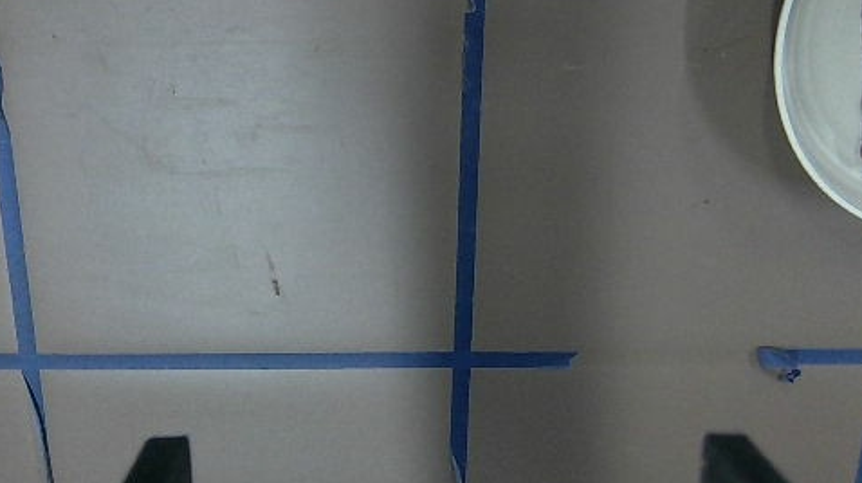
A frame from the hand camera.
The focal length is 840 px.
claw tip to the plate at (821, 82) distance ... 13.5 inches
